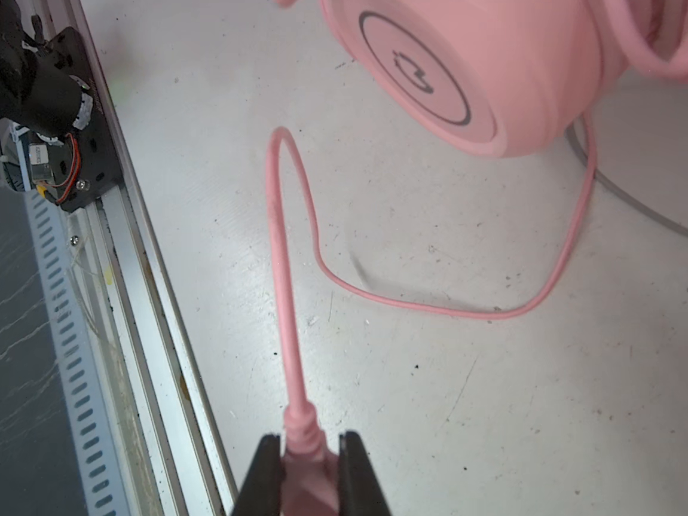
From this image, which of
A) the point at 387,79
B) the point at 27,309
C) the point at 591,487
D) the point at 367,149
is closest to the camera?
the point at 387,79

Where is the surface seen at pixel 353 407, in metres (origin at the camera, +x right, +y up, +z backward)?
(0.005, -0.097, -0.291)

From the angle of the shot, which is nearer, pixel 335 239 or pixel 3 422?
pixel 335 239

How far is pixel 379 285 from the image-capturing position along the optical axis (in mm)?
299

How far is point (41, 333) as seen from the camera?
36.3 centimetres

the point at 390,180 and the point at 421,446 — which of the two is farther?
the point at 390,180

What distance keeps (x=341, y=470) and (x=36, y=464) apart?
1.300 feet

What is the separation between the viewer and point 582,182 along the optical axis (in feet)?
0.91

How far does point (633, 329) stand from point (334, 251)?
0.19m

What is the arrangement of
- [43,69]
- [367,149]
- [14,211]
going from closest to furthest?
[367,149], [43,69], [14,211]

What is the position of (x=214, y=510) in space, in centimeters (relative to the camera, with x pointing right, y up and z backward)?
(-9.8, -17.4, -30.6)

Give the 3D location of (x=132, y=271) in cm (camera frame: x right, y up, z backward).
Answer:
(-19.3, -1.1, -35.3)

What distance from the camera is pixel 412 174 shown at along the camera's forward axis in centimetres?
30.4

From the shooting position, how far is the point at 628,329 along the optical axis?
26.1 cm

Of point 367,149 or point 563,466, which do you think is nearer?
point 563,466

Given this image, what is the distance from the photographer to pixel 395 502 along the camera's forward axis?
0.28 m

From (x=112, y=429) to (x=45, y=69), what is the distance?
30.8 cm

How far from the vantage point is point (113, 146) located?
374 millimetres

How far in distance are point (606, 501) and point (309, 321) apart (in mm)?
202

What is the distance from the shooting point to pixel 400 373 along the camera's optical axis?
0.29 m

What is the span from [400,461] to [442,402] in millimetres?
46

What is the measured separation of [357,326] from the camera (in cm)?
29.8
